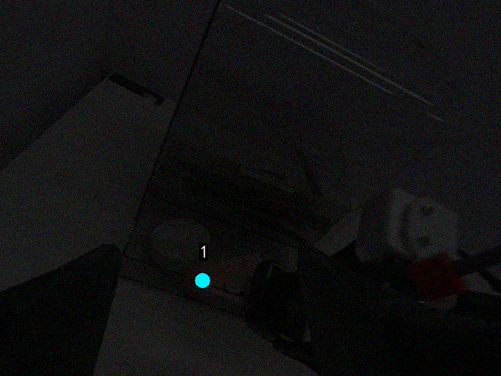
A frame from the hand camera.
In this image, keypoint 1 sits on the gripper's left.
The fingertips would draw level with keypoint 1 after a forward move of 131 mm.
